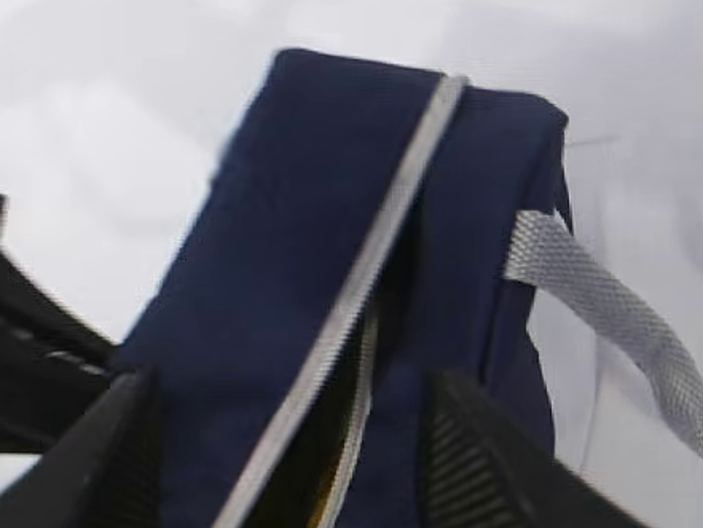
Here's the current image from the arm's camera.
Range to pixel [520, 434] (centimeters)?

Roughly 9.9 cm from the viewpoint.

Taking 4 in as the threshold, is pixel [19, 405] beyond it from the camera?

Yes

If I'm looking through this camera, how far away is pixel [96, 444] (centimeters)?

9.1 cm from the camera.

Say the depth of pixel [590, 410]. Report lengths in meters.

0.382 m.

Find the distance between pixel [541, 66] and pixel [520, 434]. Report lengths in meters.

Somewhere around 0.394 m.

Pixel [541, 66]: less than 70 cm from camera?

Yes

